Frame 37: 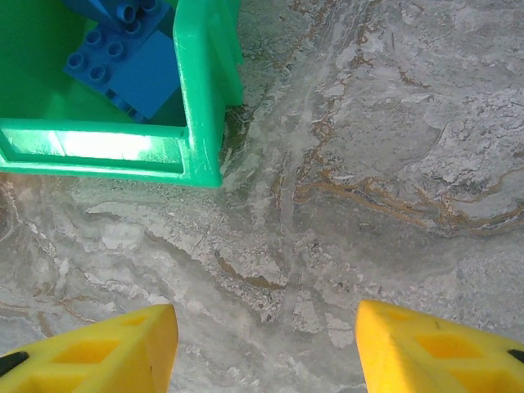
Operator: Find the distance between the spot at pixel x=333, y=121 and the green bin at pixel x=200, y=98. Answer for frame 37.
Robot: 8.3 cm
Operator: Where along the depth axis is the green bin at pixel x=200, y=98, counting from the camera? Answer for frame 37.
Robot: 11.8 cm
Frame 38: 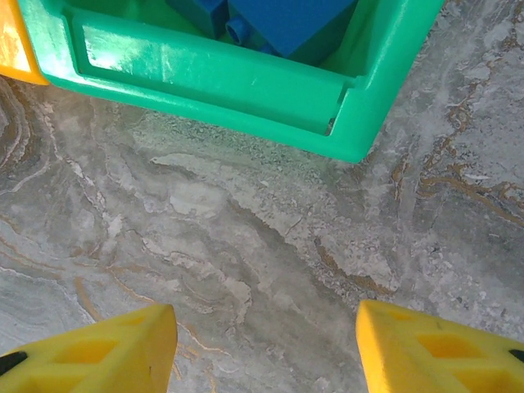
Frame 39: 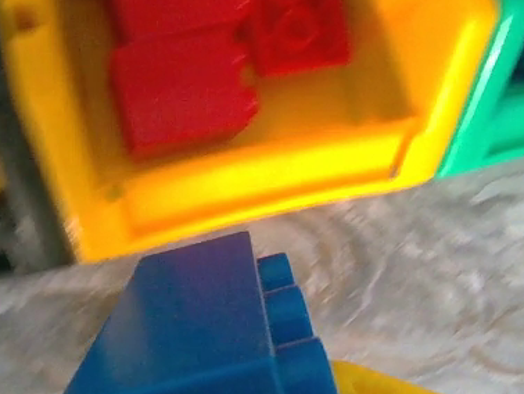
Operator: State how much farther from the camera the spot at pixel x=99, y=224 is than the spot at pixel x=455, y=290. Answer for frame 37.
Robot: 3.2 cm
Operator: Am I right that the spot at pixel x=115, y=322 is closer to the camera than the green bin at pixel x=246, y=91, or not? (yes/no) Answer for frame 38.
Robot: yes
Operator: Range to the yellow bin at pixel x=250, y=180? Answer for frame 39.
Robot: 16.5 cm
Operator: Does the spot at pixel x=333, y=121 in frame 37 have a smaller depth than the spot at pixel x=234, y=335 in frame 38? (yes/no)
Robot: no
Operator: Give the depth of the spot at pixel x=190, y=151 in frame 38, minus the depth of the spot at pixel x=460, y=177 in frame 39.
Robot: -8.5 cm
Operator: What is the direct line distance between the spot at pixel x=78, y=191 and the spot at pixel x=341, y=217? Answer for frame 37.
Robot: 15.0 cm
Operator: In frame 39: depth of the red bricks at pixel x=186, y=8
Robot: 16.9 cm
